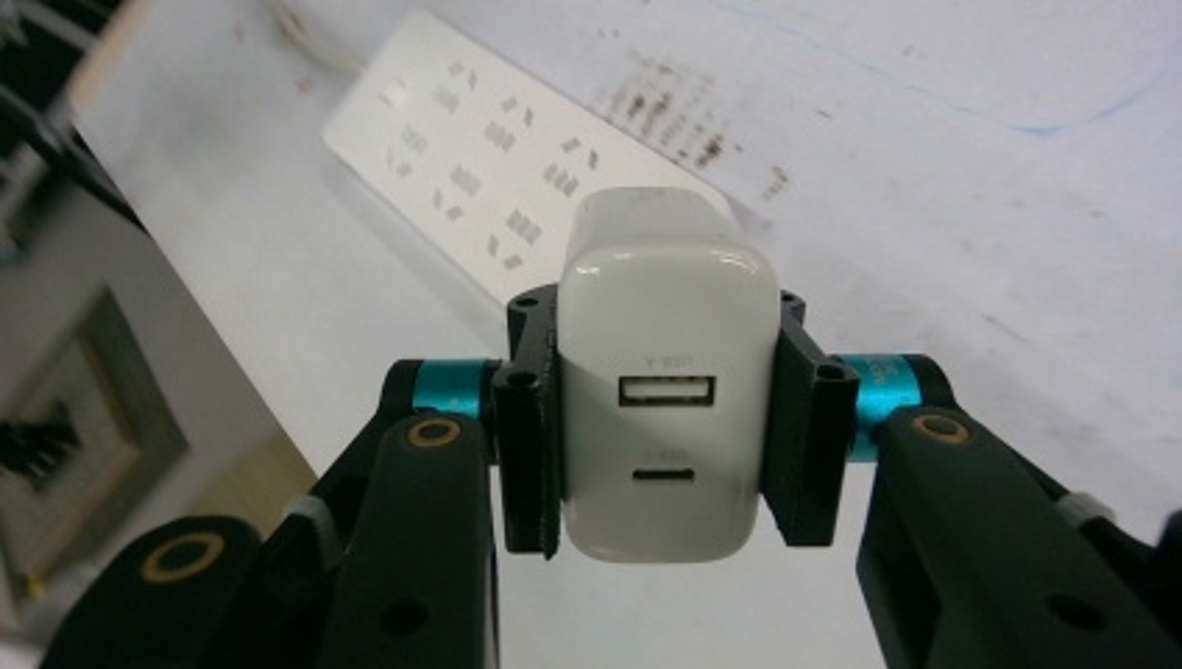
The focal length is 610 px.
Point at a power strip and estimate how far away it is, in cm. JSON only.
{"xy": [469, 146], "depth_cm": 27.7}
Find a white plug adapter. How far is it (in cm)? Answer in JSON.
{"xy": [667, 288], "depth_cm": 8.7}
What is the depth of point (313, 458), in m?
0.305
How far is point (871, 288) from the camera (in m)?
0.223
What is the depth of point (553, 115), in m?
0.262
